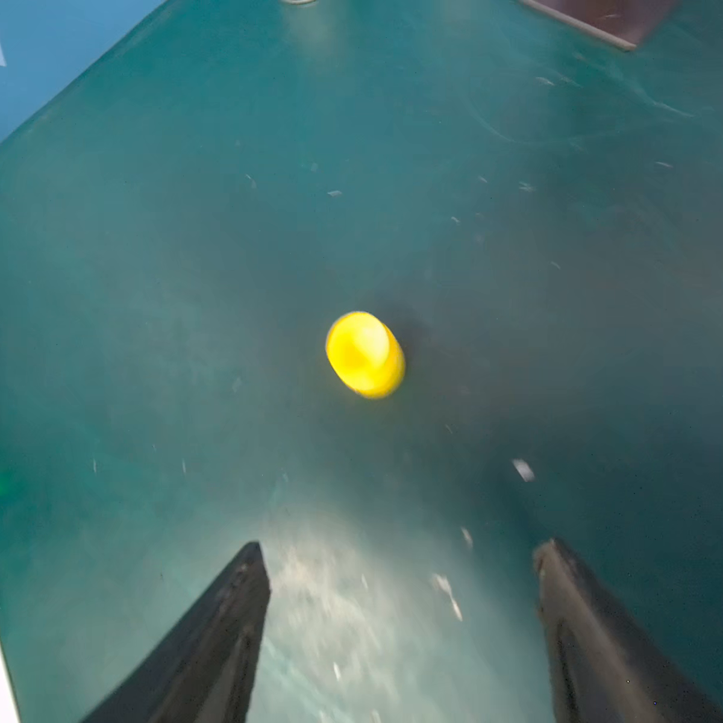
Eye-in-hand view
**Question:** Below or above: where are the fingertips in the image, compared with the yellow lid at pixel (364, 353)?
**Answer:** In the image, the fingertips are below the yellow lid at pixel (364, 353).

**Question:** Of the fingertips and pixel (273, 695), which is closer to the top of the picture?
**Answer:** The fingertips are closer to the top edge than pixel (273, 695).

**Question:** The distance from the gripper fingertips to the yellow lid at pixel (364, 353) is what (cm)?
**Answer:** Distance from the fingertips to the yellow lid at pixel (364, 353): 10.2 centimeters.

